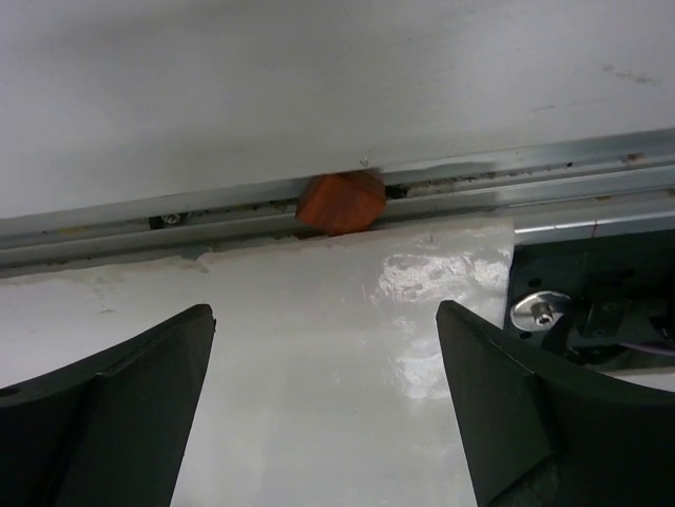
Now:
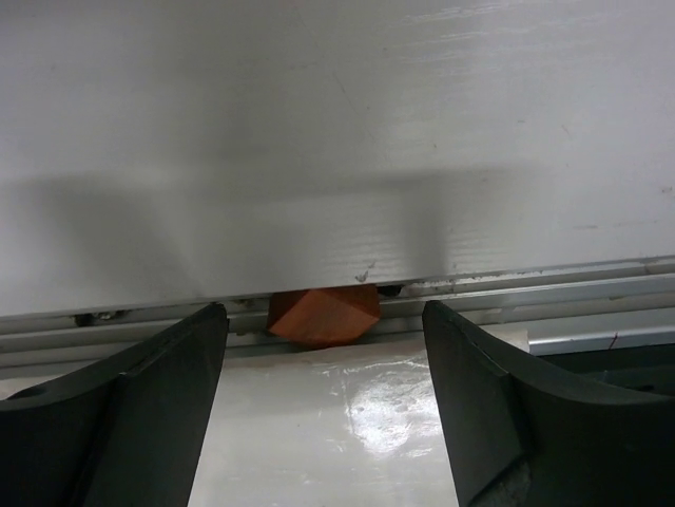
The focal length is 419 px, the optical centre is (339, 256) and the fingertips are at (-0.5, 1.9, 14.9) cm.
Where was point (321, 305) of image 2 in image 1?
[336, 193]
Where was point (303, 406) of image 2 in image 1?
[328, 290]
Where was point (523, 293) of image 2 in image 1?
[512, 190]
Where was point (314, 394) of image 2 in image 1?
[337, 279]
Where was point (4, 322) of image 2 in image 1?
[98, 226]
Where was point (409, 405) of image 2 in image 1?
[419, 291]
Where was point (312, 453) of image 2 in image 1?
[341, 345]
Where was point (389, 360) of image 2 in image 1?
[396, 243]
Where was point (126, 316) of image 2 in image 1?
[187, 219]
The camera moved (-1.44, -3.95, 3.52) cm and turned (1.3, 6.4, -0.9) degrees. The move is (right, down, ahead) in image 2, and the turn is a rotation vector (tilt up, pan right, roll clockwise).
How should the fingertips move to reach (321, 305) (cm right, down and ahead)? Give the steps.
Match in image 1: (336, 193)
Lens distortion: small
With the camera's turn undone = (336, 193) rotated by (-1.3, -6.4, 0.9) degrees = (290, 202)
Parallax in y = 202 - 305 = -103 px
Pixels from centre = 202 - 256 = -54 px
Depth = (focal length · move down - pixels from centre · move ahead) / parallax = (419 · (-3.95) - (-54) · 3.52) / (-103) = (-1655.05 - (-190.08)) / (-103) = -1464.97 / (-103) = 14.2 cm
Right of the camera = (x - centre x) · depth / focal length = (321 - 339) · 14.2 / 419 = -0.6 cm
Down from the camera = (y - centre y) · depth / focal length = (305 - 256) · 14.2 / 419 = 1.7 cm
Offset = (right, down, depth) - fingertips = (-0.6, 1.7, 14.2) - (-0.5, 1.9, 14.9) = (-0.1, -0.2, -0.7) cm
Would the fingertips close on that exact spot? yes
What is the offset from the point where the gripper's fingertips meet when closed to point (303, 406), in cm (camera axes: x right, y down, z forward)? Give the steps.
Match in image 1: (328, 290)
Lens distortion: small
With the camera's turn undone = (328, 290) rotated by (-1.3, -6.4, 0.9) degrees = (280, 299)
Parallax in y = 299 - 406 = -107 px
Pixels from centre = 299 - 256 = 43 px
Depth = (focal length · move down - pixels from centre · move ahead) / parallax = (419 · (-3.95) - 43 · 3.52) / (-107) = (-1655.05 - 151.36) / (-107) = -1806.41 / (-107) = 16.9 cm
Right of the camera = (x - centre x) · depth / focal length = (303 - 339) · 16.9 / 419 = -1.5 cm
Down from the camera = (y - centre y) · depth / focal length = (406 - 256) · 16.9 / 419 = 6.1 cm
Offset = (right, down, depth) - fingertips = (-1.5, 6.1, 16.9) - (-0.5, 1.9, 14.9) = (-1.0, 4.2, 2.0) cm
Would the fingertips close on that exact spot? no
